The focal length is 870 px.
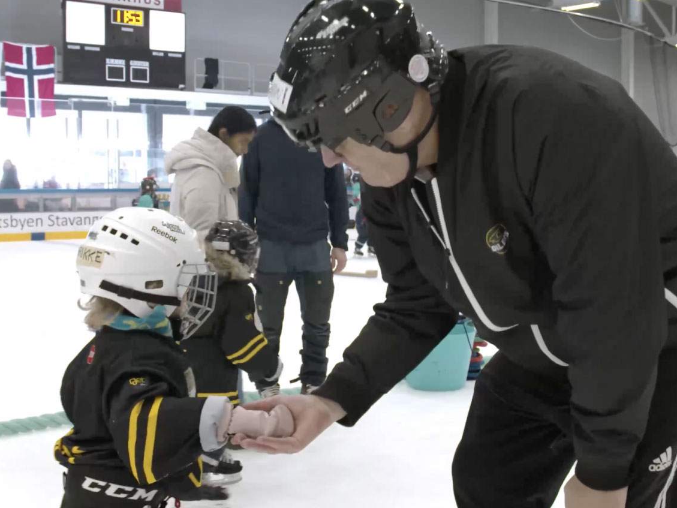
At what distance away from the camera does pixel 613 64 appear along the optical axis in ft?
86.6

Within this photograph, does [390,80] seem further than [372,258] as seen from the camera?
No

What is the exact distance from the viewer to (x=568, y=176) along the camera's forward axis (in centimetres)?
112

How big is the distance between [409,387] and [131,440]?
3.25 metres

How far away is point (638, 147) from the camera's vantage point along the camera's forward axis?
114 centimetres

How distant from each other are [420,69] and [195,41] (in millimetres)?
19945

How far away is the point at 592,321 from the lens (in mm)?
1138

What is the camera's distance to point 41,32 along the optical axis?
741 inches

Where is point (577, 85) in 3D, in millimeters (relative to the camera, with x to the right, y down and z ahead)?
(322, -228, 1166)

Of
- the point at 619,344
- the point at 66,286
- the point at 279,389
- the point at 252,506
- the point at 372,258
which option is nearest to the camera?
the point at 619,344

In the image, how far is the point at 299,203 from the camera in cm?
440

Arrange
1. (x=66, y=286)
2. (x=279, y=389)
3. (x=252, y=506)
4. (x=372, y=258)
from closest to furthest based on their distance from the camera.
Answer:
(x=252, y=506)
(x=279, y=389)
(x=66, y=286)
(x=372, y=258)

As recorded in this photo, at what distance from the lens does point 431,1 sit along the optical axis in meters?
23.2

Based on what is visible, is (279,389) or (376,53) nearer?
(376,53)

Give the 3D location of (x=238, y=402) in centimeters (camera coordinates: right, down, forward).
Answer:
(-37, 55, 325)

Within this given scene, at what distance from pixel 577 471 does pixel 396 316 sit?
568 millimetres

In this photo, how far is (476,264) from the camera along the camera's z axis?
4.32ft

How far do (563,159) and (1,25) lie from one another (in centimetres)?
1926

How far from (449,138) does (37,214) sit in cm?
1492

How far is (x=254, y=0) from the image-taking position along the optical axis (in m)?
21.1

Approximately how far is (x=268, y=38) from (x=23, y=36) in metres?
5.75

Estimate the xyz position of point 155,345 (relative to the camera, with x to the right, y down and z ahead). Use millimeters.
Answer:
(-381, 191, 1840)

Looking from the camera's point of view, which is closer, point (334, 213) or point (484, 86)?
point (484, 86)
